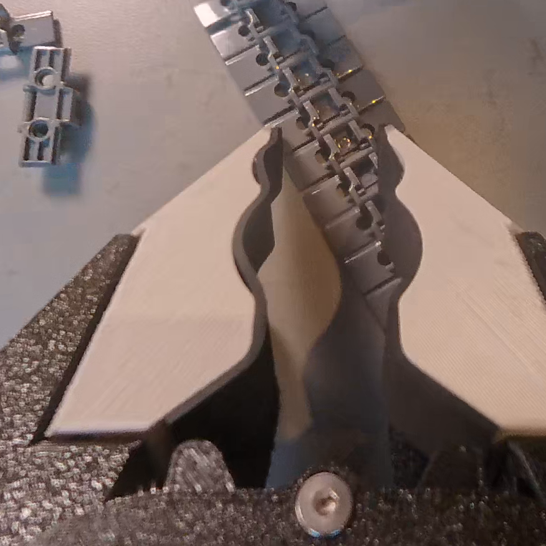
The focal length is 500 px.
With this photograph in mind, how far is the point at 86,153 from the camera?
16.0 cm

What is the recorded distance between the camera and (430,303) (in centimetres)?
8.0

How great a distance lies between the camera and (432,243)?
3.58 inches

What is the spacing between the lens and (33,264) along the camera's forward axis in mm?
161

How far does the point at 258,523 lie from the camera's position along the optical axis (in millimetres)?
56

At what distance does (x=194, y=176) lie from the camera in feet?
0.513

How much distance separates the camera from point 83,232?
16.0 cm

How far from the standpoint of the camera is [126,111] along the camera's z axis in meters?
0.159
